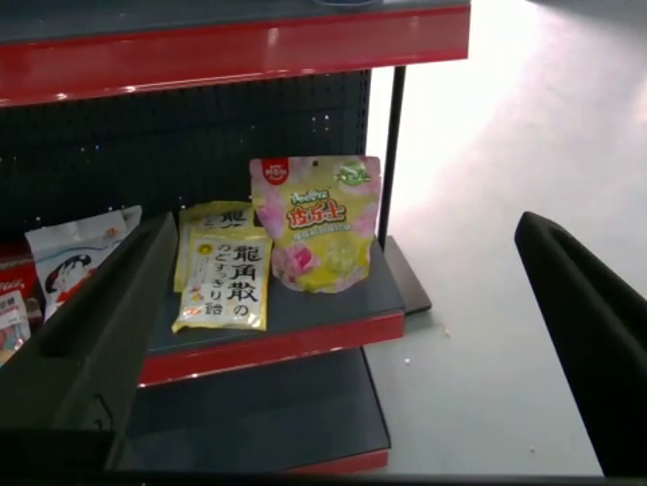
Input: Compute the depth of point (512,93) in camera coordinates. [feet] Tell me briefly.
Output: That's 6.5 feet.
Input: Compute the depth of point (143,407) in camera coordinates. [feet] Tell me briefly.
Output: That's 3.1 feet.
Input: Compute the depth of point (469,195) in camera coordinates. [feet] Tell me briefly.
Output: That's 5.1 feet.
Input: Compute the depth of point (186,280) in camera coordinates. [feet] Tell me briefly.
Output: That's 2.2 feet.
